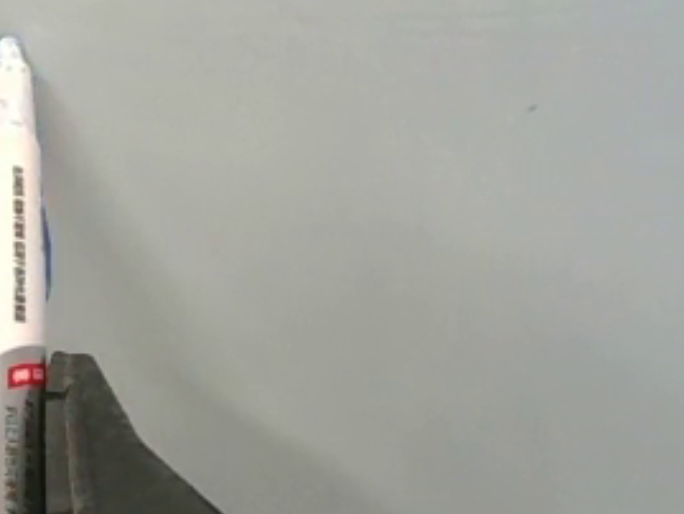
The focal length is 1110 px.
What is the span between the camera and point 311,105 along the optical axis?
191 mm

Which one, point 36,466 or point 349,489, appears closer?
point 36,466

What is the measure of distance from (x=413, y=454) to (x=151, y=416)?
1.97 inches

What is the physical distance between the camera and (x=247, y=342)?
0.684 feet

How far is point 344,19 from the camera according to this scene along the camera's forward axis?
18.5 cm

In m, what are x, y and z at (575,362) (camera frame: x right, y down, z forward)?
(0.039, 0.018, 0.209)

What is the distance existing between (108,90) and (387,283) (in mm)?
60

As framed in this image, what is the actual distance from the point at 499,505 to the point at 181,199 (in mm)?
84

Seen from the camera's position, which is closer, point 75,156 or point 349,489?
point 75,156

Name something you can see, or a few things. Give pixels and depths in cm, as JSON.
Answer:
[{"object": "white marker pen", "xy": [3, 393], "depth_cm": 12.2}]

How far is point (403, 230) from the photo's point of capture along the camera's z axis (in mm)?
200

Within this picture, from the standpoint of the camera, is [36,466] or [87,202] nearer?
[36,466]

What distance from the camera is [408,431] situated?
8.47 inches

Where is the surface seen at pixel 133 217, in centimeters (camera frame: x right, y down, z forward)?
(-3.8, -0.7, 19.9)

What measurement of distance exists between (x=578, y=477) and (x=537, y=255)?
45mm

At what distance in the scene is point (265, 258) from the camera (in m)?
0.20

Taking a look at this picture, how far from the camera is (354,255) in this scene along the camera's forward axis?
7.93 inches

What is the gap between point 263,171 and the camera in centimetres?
19.5
